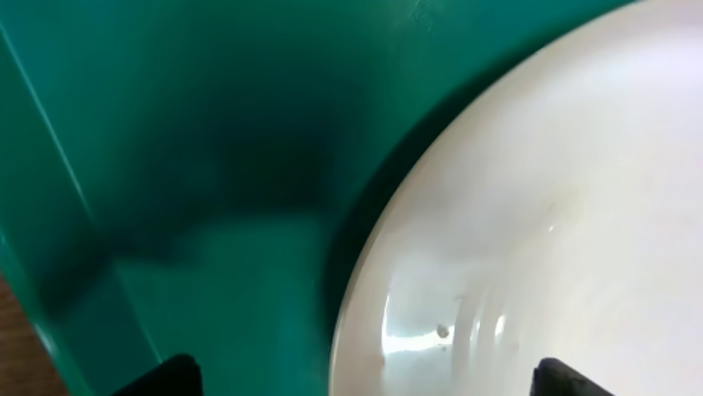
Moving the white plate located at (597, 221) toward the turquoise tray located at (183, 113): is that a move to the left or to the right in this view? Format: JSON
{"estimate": "left"}

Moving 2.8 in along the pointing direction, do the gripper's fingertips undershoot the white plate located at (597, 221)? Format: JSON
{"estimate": false}

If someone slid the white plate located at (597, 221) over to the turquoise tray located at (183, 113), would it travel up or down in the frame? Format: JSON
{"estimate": "up"}

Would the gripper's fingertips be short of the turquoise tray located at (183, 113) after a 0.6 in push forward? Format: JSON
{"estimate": true}

